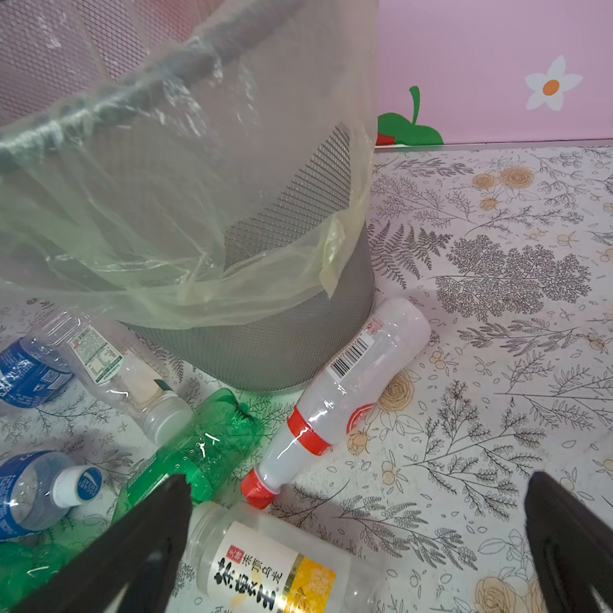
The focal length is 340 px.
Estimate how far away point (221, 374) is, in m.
0.291
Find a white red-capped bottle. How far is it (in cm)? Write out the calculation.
Pixel: (338, 399)
Opposite edges: (309, 385), (355, 425)
Size in pixels = sqrt((355 - 309)**2 + (425 - 385)**2) = 61 px
Physical size ~ 5.0 cm
Depth = focal length * physical size / size in pixels = 340 * 5.0 / 61 = 27.9 cm
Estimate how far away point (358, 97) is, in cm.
16.9
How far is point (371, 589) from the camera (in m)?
0.232
